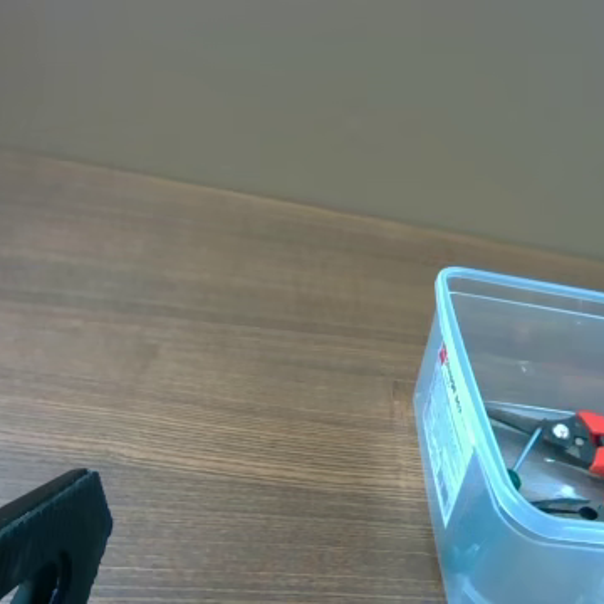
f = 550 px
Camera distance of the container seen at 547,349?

~14.5 inches

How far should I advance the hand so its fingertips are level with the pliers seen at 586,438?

~8.5 inches

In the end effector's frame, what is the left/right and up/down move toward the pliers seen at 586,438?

5.7 inches right and 6.6 inches down

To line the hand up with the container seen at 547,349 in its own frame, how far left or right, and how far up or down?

4.8 inches right and 4.7 inches down

